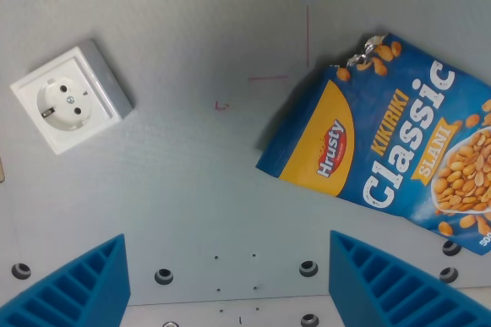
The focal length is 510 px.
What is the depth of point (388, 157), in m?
0.519
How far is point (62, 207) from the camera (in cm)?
60.7
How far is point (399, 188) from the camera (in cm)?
53.7
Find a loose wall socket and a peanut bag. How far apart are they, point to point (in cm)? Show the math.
Loose wall socket: at (70, 98), depth: about 49.0 cm
Peanut bag: at (398, 139), depth: about 50.9 cm
Offset across the image: about 32.1 cm
Depth offset = 50.9 - 49.0 = 1.9 cm
Total distance = sqrt(offset across the image^2 + depth offset^2) = sqrt(32.1^2 + 1.9^2) = 32.2 cm
